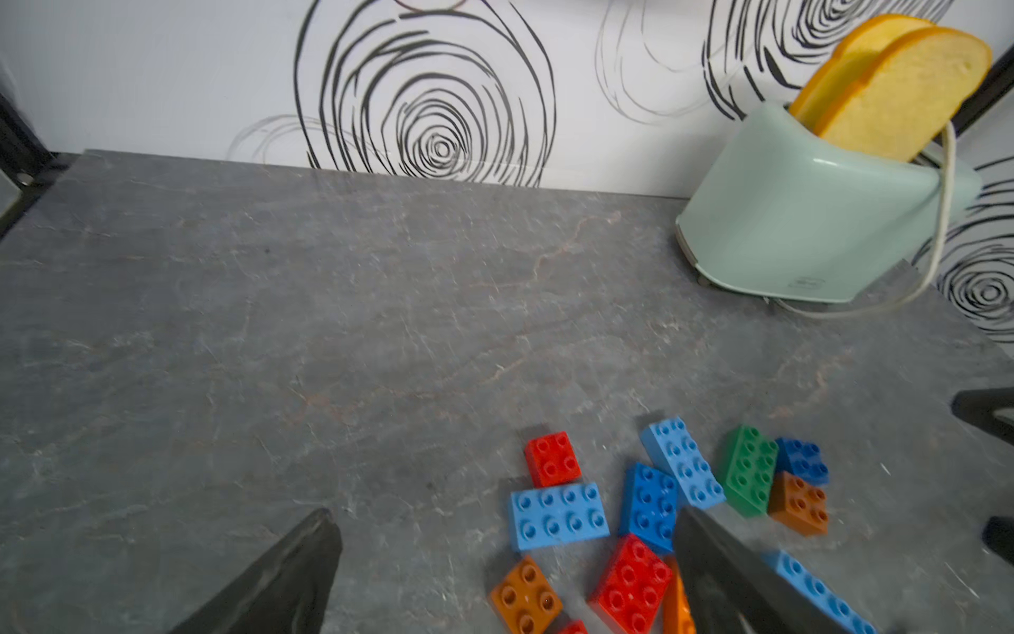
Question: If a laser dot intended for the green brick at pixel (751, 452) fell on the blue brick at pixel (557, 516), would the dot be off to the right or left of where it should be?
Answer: left

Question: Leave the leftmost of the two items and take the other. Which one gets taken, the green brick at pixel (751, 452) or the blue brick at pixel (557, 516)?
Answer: the green brick

